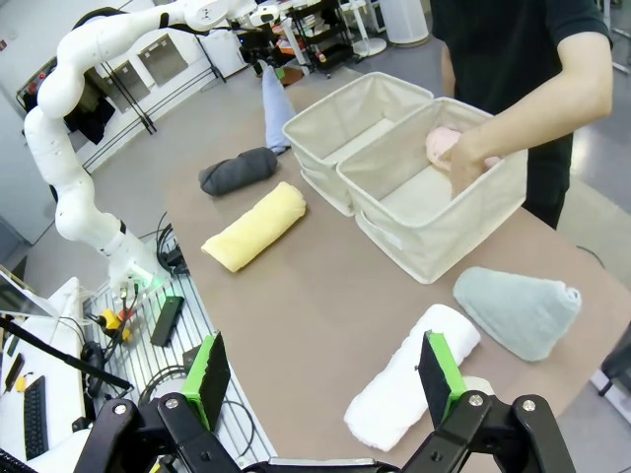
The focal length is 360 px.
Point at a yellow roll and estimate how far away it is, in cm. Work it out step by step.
Location: (240, 243)
Endpoints: (217, 260), (301, 194)
Size in the image = sqrt((301 - 217)**2 + (260 - 194)**2) = 107 px
Real size ~ 21.7 cm
Distance = focal length * real size / size in the image = 360 * 21.7 / 107 = 73.0 cm
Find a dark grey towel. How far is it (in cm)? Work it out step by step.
Location: (254, 165)
Endpoints: (233, 159), (244, 186)
Size in the image = sqrt((244 - 233)**2 + (186 - 159)**2) = 29 px
Real size ~ 7.6 cm
Distance = focal length * real size / size in the image = 360 * 7.6 / 29 = 94.3 cm
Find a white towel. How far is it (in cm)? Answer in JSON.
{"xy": [390, 404], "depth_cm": 41.5}
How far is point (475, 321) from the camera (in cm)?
50.3
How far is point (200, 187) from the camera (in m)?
0.992
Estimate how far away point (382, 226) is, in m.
0.567
